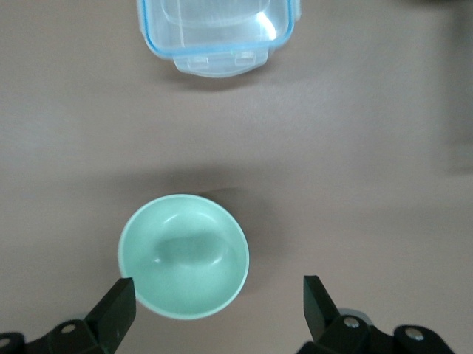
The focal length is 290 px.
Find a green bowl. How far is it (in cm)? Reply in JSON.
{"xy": [182, 246], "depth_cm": 33.4}
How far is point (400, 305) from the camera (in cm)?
34.0
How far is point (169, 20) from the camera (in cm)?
27.1
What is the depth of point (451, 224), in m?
0.325
